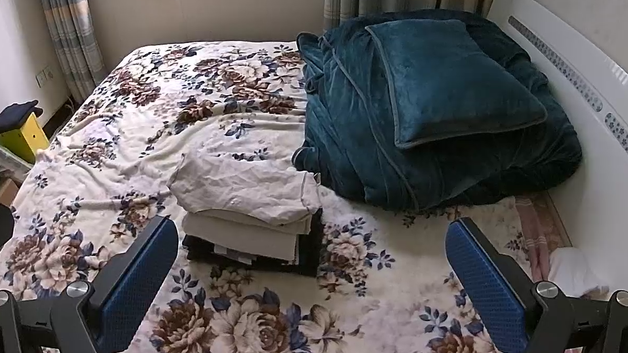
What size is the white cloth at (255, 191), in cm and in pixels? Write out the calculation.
True size ≈ 32.8 cm
Opposite edges: (172, 174), (320, 205)
Size in pixels = √((320 - 172)² + (205 - 174)²) = 151 px
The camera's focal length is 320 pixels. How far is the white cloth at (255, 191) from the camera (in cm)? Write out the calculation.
Depth = focal length · true size / size in pixels = 320 · 32.8 / 151 = 69.5 cm
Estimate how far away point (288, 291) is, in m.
0.657
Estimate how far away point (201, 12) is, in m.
1.701
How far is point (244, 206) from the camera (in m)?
0.644
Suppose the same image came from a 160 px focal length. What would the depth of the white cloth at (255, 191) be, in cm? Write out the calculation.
Depth = focal length · true size / size in pixels = 160 · 32.8 / 151 = 34.8 cm
